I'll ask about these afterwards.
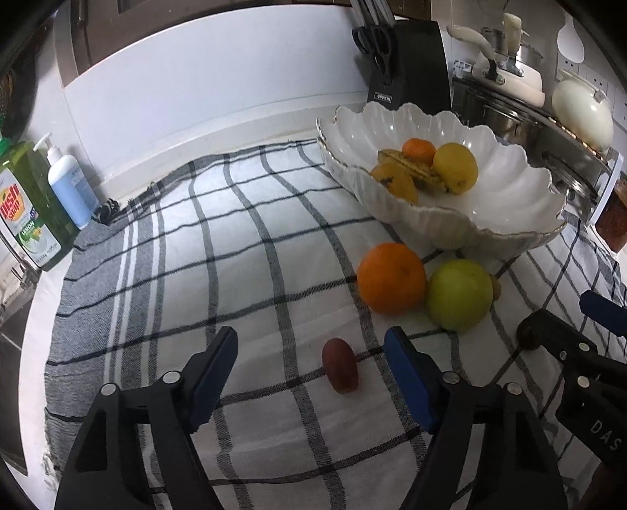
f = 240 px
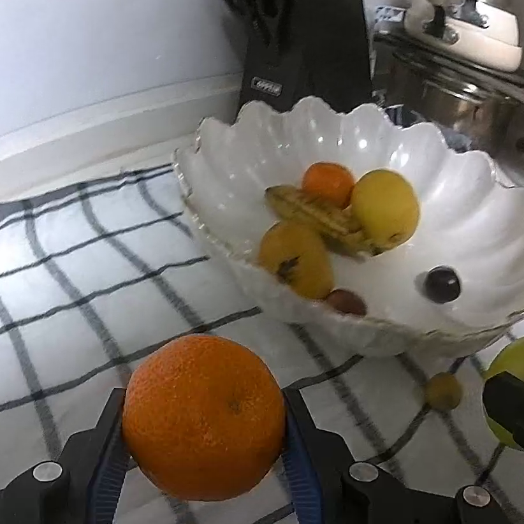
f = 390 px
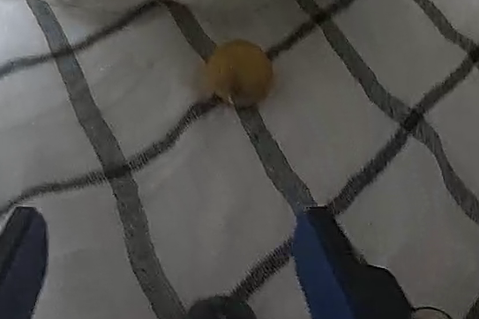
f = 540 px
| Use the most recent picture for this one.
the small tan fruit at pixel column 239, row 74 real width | 25 mm |
